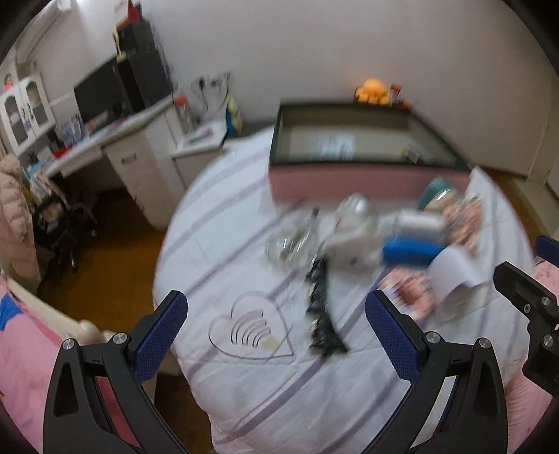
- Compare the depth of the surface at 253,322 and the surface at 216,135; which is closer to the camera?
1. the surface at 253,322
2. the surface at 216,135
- 1. the surface at 253,322
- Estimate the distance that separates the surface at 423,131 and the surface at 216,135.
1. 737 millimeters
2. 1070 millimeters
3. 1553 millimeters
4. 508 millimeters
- 2. 1070 millimeters
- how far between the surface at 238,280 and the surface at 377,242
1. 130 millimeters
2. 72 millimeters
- 1. 130 millimeters
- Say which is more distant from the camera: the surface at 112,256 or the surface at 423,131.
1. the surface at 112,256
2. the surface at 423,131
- 1. the surface at 112,256
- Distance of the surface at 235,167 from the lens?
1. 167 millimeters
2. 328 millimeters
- 2. 328 millimeters
